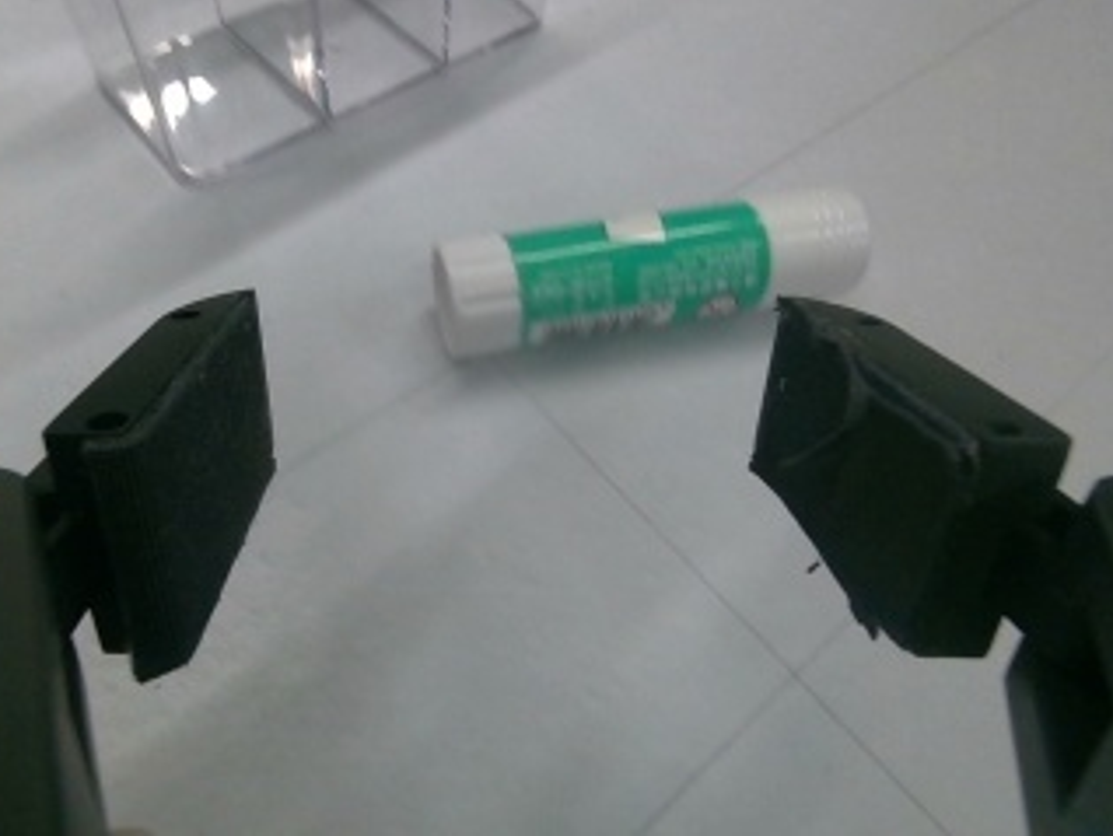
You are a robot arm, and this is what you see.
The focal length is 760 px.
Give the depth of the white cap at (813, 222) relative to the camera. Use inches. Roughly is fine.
7 inches
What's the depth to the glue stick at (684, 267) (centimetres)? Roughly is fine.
16 centimetres
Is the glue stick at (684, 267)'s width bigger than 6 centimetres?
no
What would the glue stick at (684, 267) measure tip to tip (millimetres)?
97 millimetres
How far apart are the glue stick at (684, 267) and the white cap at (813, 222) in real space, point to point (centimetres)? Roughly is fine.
3 centimetres
